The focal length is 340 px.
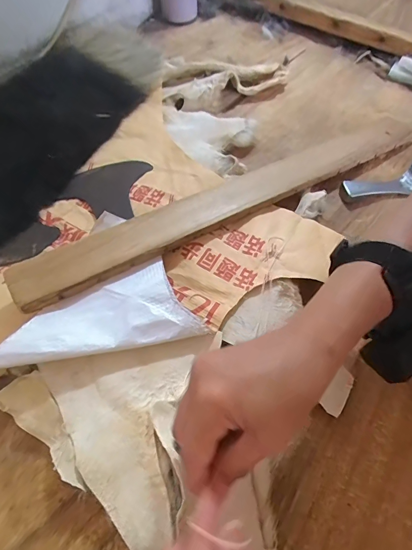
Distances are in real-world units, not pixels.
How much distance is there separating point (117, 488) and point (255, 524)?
9.7 cm

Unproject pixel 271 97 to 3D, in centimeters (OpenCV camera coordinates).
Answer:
(9.8, -26.3, 50.9)

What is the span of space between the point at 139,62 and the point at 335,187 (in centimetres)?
32.1

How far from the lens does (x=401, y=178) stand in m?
0.409

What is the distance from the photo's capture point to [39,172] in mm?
399

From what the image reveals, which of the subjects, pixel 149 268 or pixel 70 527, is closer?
pixel 70 527

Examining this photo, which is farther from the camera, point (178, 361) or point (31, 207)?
point (31, 207)

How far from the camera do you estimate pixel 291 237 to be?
1.149ft

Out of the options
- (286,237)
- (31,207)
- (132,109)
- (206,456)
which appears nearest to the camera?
(206,456)

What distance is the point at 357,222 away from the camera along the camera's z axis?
0.377 m

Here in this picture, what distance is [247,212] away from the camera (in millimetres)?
361

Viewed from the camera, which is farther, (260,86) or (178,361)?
(260,86)

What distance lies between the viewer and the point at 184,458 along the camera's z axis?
198mm

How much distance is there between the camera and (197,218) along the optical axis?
34.5 centimetres

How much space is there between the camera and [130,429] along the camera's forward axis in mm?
259

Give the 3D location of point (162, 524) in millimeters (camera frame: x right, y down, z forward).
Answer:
(-29, 169, 233)

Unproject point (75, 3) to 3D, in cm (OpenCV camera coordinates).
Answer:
(-19.7, -41.2, 52.2)

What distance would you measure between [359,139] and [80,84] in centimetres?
37.1

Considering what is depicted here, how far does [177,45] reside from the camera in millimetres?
579

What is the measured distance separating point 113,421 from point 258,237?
211mm

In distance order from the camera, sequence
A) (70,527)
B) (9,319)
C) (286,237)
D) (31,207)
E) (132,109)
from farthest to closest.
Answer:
1. (132,109)
2. (31,207)
3. (286,237)
4. (9,319)
5. (70,527)

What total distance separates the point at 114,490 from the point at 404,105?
1.881 ft

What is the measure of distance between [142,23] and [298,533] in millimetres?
770
